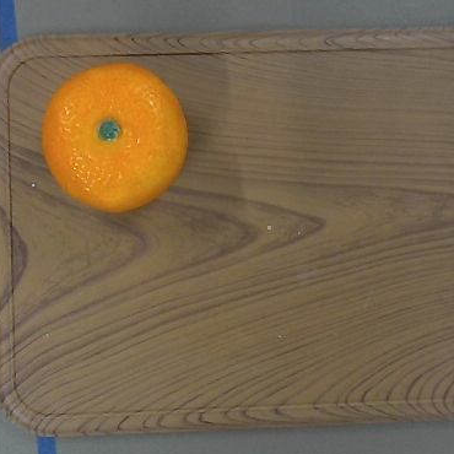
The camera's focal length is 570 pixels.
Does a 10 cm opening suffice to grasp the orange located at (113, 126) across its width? Yes.
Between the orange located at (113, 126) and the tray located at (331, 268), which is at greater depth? tray
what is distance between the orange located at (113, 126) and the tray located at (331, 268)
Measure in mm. 146
